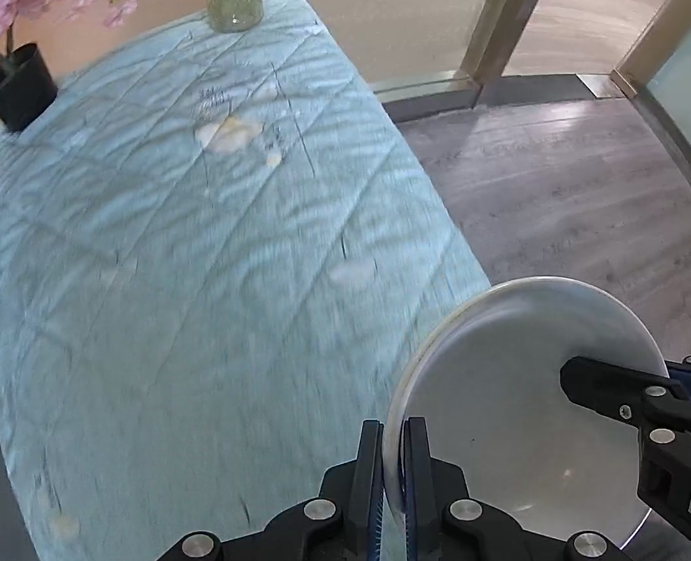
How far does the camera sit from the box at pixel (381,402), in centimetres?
This photo doesn't show any box.

